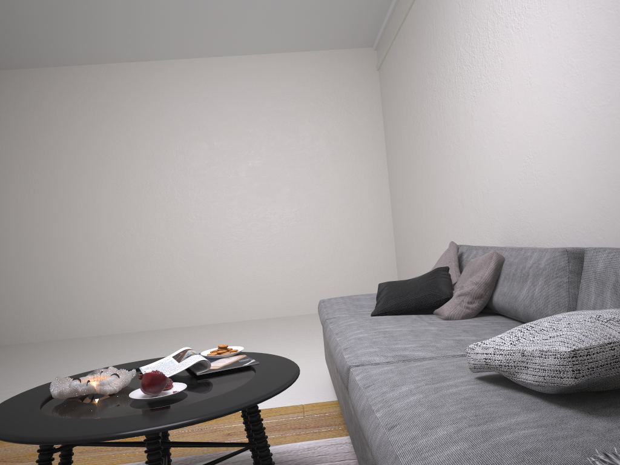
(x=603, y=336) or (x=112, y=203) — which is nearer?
(x=603, y=336)

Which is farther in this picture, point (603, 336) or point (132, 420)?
point (132, 420)

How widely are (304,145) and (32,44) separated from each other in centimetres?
311

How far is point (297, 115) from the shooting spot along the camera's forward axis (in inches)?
259

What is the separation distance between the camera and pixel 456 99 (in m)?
3.90

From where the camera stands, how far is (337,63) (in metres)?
6.63

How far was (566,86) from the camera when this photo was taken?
7.97 feet

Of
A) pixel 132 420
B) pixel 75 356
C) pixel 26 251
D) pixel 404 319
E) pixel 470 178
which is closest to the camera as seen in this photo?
pixel 132 420

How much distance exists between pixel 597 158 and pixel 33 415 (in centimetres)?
224

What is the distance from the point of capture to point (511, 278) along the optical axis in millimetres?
2311

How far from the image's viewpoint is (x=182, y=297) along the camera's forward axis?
6416 mm

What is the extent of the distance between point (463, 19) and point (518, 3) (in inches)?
33.5

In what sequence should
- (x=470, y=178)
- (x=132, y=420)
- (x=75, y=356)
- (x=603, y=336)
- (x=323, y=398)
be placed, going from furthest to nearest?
1. (x=75, y=356)
2. (x=470, y=178)
3. (x=323, y=398)
4. (x=132, y=420)
5. (x=603, y=336)

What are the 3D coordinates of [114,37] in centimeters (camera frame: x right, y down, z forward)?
(-230, -207, 568)

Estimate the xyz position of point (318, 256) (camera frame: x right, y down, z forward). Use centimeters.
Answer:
(-16, 29, 656)

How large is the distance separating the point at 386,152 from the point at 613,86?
457 centimetres

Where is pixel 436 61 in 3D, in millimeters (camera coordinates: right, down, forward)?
(841, -1379, 4309)

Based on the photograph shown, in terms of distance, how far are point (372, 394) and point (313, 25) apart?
5145 mm

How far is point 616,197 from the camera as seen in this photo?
2.14 metres

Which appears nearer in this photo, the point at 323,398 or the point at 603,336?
the point at 603,336

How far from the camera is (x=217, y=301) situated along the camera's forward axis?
645 cm

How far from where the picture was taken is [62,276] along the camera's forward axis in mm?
6308

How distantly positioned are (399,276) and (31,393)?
5071mm
